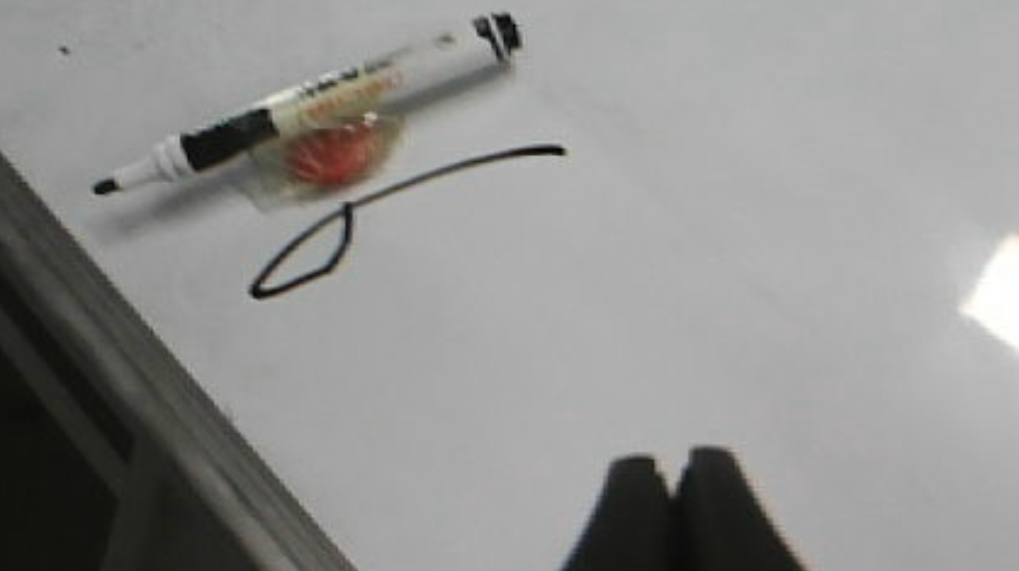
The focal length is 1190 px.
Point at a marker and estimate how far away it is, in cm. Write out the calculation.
Pixel: (346, 93)
Opposite edges: (113, 174), (517, 32)
Size in pixels = sqrt((517 - 113)**2 + (174 - 32)**2) = 428 px
Real size ~ 13.7 cm
Distance from the camera = focal length * real size / size in pixels = 1190 * 13.7 / 428 = 38.1 cm
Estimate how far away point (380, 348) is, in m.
0.360
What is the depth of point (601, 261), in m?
0.363
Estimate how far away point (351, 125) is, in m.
0.384
